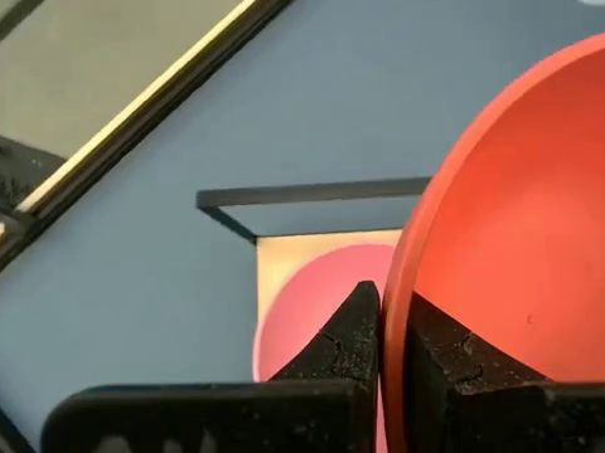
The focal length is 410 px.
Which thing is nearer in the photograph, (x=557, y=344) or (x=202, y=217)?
(x=557, y=344)

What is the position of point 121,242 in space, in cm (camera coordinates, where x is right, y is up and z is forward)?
(-18.3, -1.6, 43.7)

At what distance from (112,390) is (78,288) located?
44.7 cm

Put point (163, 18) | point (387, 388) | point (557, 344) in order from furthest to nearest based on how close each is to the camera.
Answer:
point (163, 18), point (557, 344), point (387, 388)

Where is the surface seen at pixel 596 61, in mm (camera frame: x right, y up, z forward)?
(68, 39, 87)

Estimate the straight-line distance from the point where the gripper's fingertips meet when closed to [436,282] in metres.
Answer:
0.017

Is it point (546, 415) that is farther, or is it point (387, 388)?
point (387, 388)

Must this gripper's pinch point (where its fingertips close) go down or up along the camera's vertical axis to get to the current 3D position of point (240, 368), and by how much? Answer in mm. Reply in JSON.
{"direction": "down", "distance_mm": 114}

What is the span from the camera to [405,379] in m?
0.079

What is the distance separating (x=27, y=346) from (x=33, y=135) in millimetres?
1340

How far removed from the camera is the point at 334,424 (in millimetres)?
35

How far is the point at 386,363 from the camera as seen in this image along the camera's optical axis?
7.7 cm

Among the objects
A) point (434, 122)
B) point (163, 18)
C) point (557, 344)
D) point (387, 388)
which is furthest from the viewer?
point (163, 18)

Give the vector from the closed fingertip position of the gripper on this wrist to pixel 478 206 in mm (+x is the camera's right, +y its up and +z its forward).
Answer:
(29, 26, 6)

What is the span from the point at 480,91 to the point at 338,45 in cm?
16.5

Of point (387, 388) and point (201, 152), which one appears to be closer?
point (387, 388)

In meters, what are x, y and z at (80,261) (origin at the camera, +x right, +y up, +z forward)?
(-0.224, -0.035, 0.437)

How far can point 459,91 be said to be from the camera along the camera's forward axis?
42.5cm

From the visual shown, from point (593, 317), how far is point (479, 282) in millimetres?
48

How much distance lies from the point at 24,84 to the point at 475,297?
1844mm

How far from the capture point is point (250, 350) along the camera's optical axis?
0.394 metres

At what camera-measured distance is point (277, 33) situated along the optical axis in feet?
1.538

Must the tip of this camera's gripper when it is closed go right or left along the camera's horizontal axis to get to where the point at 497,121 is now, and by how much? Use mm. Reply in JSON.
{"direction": "right", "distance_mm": 23}

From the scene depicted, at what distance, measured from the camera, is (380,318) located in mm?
83

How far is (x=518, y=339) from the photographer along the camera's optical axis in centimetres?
12.2

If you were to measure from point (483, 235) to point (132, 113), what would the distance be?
1.408ft

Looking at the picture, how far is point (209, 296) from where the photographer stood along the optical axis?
41.2 centimetres
